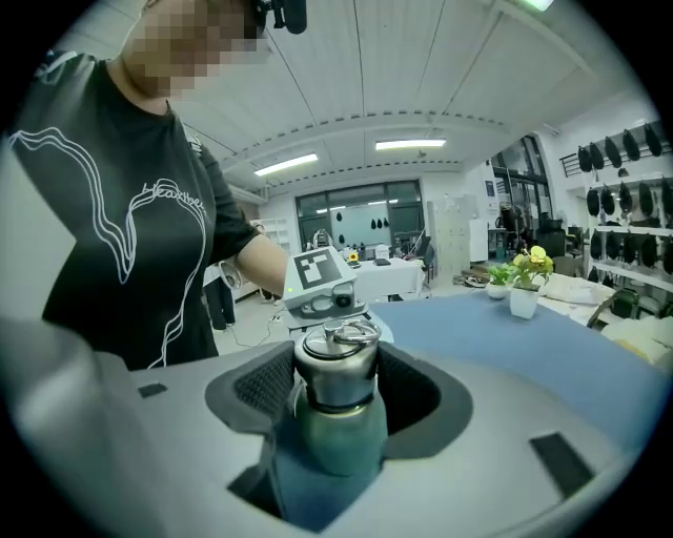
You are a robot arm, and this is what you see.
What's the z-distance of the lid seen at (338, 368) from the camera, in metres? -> 0.081 metres
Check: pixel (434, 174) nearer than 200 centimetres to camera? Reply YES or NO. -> NO
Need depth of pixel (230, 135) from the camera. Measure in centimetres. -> 168.3 centimetres
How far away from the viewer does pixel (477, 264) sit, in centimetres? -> 306.4 centimetres
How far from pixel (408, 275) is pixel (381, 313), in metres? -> 0.925 metres
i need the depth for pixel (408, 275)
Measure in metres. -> 1.204 metres
